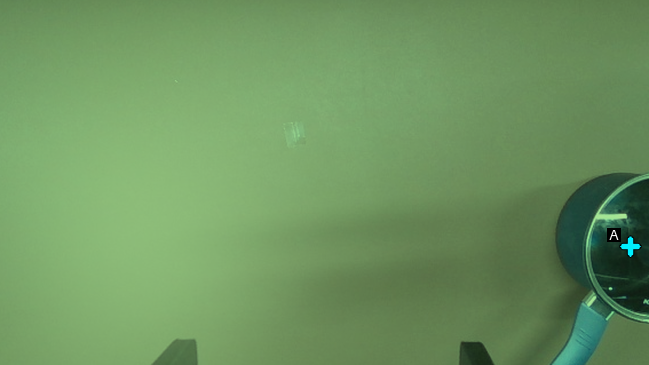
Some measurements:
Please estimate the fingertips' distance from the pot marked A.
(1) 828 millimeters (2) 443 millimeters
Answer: 2
